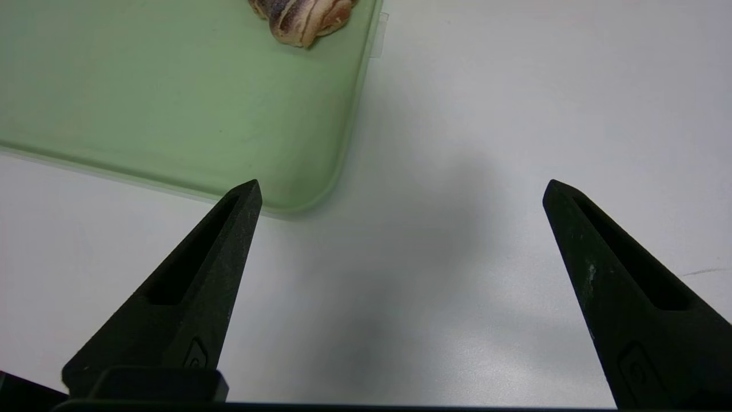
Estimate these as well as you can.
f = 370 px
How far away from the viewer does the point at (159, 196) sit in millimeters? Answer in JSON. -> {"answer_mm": 242}
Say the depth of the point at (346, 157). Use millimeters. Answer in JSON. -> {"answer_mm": 226}
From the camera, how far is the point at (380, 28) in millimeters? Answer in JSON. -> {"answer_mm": 234}
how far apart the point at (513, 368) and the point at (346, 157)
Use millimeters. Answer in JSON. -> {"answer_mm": 151}
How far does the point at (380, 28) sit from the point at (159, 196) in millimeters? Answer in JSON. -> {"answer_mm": 179}
